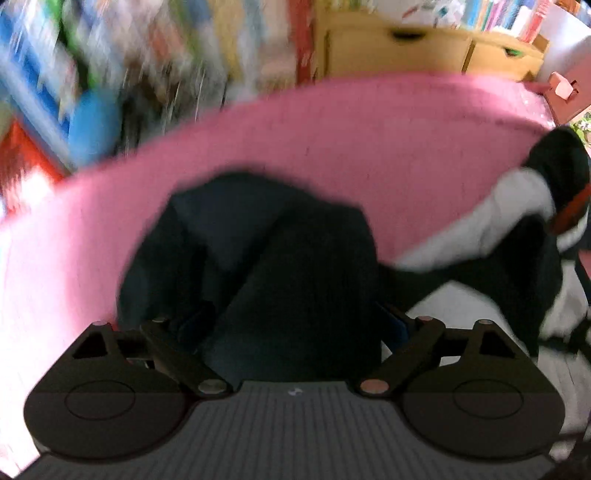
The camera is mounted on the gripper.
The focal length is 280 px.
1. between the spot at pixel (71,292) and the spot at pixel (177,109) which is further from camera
spot at pixel (177,109)
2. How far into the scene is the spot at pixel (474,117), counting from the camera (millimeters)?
228
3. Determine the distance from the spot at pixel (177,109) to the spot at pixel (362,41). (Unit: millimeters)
238
